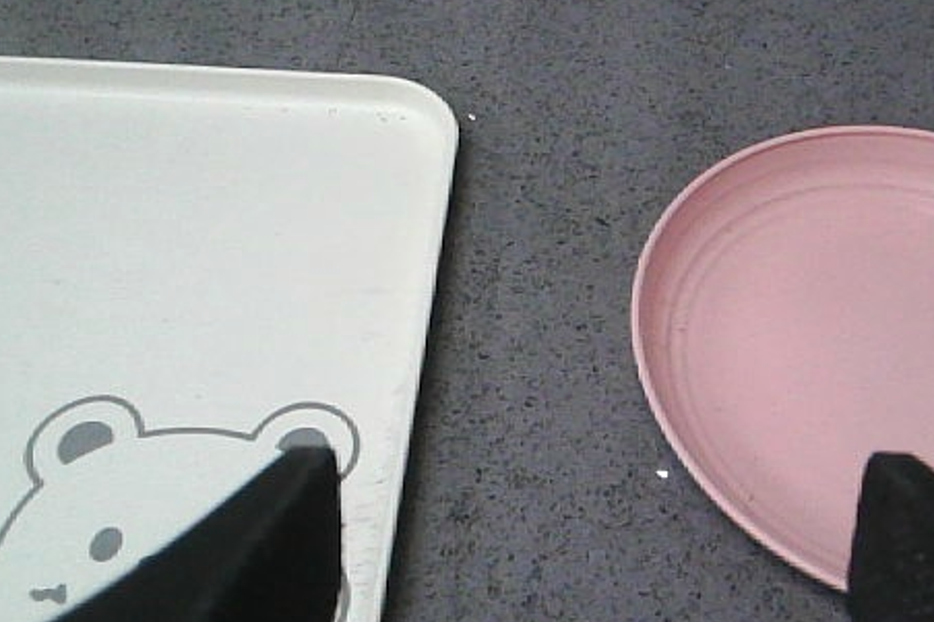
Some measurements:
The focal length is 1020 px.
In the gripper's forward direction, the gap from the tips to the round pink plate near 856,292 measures 25.0 centimeters.
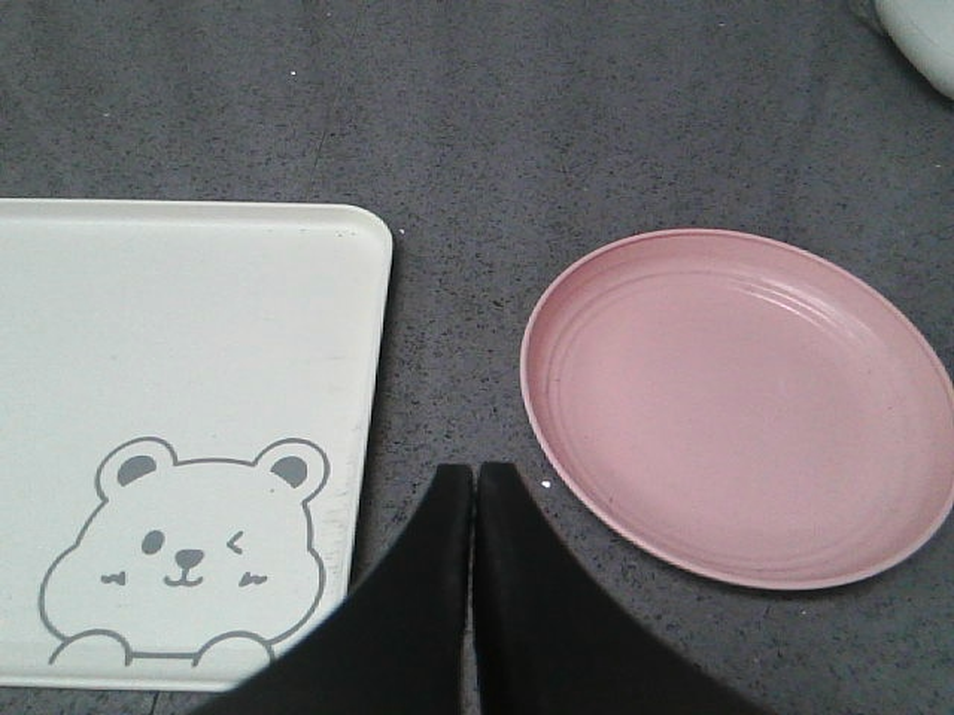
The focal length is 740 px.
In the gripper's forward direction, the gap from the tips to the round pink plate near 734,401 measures 22.2 centimeters.
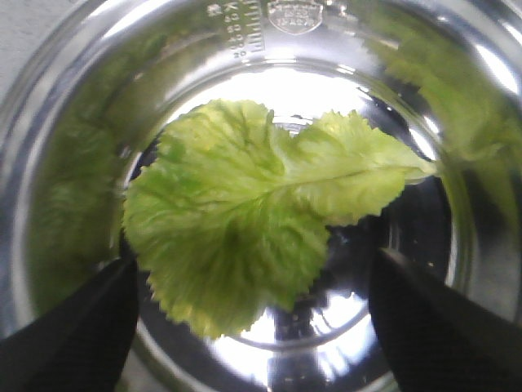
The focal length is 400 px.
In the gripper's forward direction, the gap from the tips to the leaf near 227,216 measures 10.3 centimeters.
